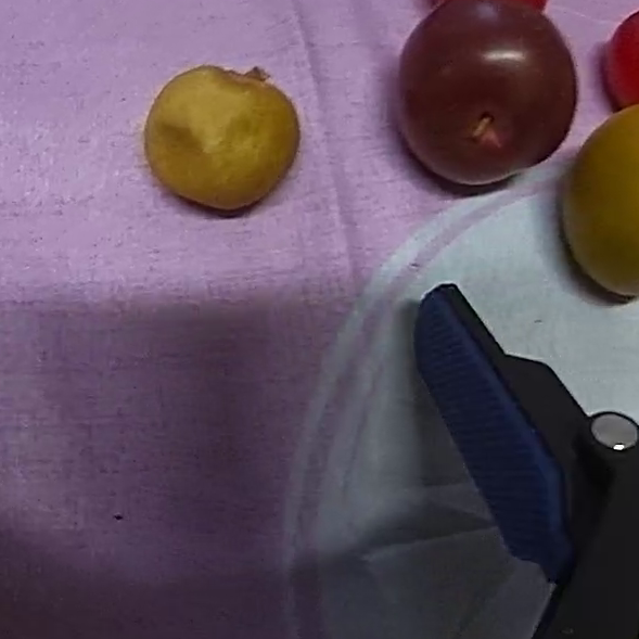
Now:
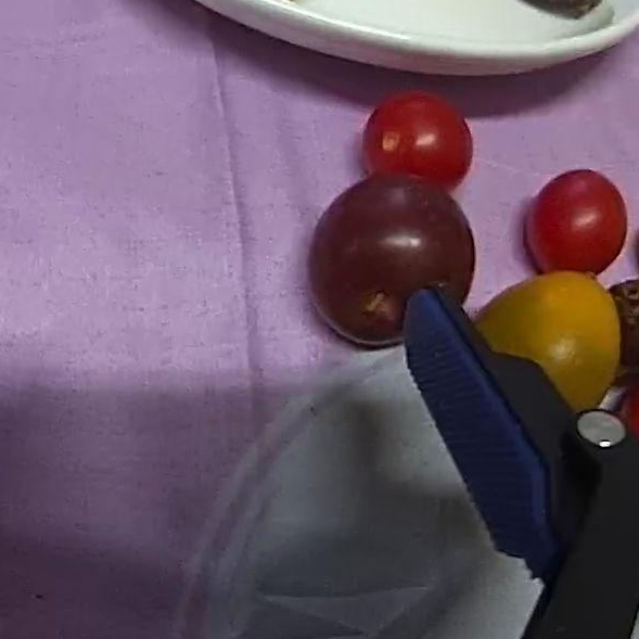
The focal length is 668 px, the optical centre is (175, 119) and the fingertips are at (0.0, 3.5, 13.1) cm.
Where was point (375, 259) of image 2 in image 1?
[478, 76]
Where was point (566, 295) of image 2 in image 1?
out of view
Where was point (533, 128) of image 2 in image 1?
out of view
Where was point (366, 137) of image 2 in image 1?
out of view
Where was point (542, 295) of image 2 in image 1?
out of view
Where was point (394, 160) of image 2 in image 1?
out of view
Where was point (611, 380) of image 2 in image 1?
out of view
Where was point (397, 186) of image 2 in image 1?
[485, 2]
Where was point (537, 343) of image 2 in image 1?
out of view
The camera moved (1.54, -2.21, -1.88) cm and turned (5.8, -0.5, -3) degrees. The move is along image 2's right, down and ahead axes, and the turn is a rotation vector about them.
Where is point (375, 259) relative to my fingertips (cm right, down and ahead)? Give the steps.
Same point in image 1: (478, 76)
Lens distortion: too large to triangulate
Depth ≈ 13.1 cm
Right of the camera ≈ 4.1 cm
Down from the camera ≈ 2.9 cm
From the fingertips = (right, down, depth) − fingertips = (4.1, 2.9, 13.1) − (0.0, 3.5, 13.1) = (4.1, -0.6, 0.0) cm
Would the fingertips close on that exact spot? maybe
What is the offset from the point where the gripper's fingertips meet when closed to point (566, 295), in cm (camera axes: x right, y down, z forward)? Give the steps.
Same point in image 1: out of view, so can't triangulate
Depth ≈ 12.0 cm
Right of the camera ≈ 8.3 cm
Down from the camera ≈ 3.7 cm
From the fingertips = (right, down, depth) − fingertips = (8.3, 3.7, 12.0) − (0.0, 3.5, 13.1) = (8.3, 0.2, -1.1) cm
Would the fingertips close on that exact spot? no
